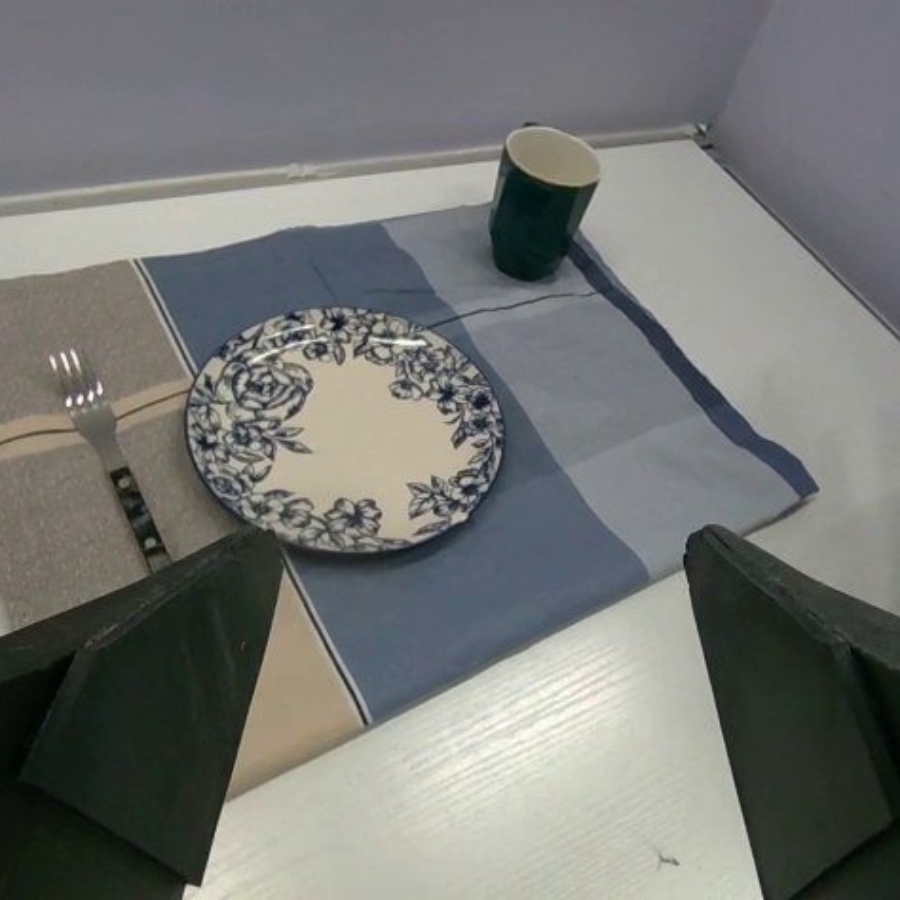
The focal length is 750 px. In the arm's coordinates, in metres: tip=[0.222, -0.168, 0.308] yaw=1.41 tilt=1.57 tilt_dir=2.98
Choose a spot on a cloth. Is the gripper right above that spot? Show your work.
Cloth: at (627, 454)
Where the gripper would land: (371, 845)
Gap right in the picture ≈ 0.163 m
Gap up in the picture ≈ 0.278 m
Picture right, in the arm's axes = (cos(yaw), sin(yaw)) = (cos(1.41), sin(1.41)) = (0.160, 0.987)
Picture up, in the arm's axes = (-sin(yaw), cos(yaw)) = (-0.987, 0.160)
Move = gap right × picture right + gap up × picture up = 0.163 × (0.160, 0.987) + 0.278 × (-0.987, 0.160) = (-0.248, 0.205) m
New position = tip + move = (0.222, -0.168) + (-0.248, 0.205) = (-0.026, 0.037) m
Distance to move = √((-0.248)² + 0.205²) = 0.322 m
Lined up (within 0.02 m)? 0.322 ≥ 0.02, so no
